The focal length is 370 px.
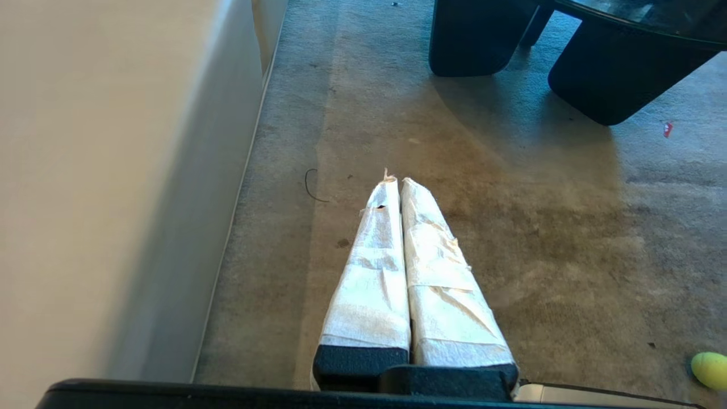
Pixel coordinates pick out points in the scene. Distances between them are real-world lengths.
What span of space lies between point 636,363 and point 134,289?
895 mm

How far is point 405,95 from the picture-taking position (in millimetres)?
1053

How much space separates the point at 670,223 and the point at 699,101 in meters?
0.552

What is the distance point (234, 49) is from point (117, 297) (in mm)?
388

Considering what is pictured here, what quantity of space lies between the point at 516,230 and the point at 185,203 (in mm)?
727

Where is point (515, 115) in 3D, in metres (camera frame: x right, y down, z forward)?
(0.441, -0.280, 1.058)

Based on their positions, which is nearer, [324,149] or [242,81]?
[242,81]

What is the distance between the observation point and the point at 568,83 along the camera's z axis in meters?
1.071

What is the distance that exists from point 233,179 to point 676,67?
1024 millimetres

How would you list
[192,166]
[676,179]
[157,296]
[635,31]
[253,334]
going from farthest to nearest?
[676,179]
[253,334]
[635,31]
[192,166]
[157,296]

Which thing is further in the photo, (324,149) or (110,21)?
(324,149)

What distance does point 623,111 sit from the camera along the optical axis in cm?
100.2

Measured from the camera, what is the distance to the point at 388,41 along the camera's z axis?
3.830ft

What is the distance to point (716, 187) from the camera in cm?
99.1

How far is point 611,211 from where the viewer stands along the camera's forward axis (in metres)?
0.919

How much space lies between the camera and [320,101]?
1.012 m

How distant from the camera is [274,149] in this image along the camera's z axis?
3.006ft

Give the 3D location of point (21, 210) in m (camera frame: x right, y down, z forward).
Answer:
(-0.288, -0.002, 0.311)

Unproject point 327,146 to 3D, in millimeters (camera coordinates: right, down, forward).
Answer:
(-90, -167, 939)

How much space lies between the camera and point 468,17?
930 mm

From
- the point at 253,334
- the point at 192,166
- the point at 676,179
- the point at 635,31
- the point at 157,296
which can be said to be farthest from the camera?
the point at 676,179

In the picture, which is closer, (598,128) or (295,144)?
(295,144)

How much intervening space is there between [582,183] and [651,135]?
1.103ft
